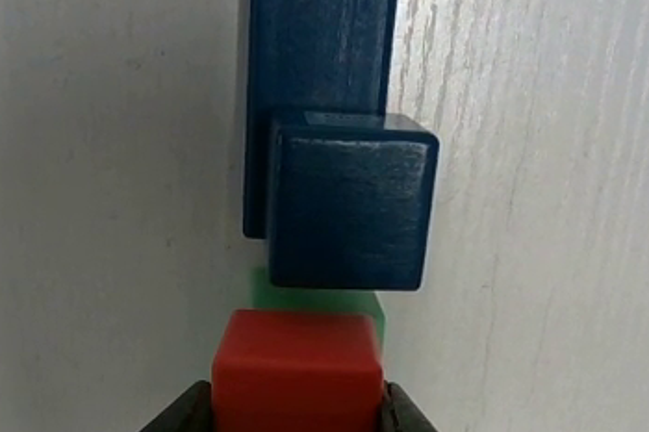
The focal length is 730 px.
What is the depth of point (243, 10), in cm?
15.7
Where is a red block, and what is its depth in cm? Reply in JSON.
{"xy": [297, 410], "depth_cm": 13.3}
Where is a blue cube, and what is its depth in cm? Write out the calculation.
Location: (351, 203)
Endpoints: (265, 202), (430, 209)
Span in the image = sqrt((430 - 265)^2 + (209 - 202)^2) = 165 px
True span ≈ 3.0 cm
Depth = focal length * true span / span in the image = 730 * 3.0 / 165 = 13.3 cm
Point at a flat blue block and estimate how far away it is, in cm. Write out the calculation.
Location: (321, 21)
Endpoints: (249, 90), (386, 99)
Span in the image = sqrt((386 - 249)^2 + (99 - 90)^2) = 137 px
True span ≈ 2.9 cm
Depth = focal length * true span / span in the image = 730 * 2.9 / 137 = 15.5 cm
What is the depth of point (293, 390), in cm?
13.2
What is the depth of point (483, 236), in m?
0.182
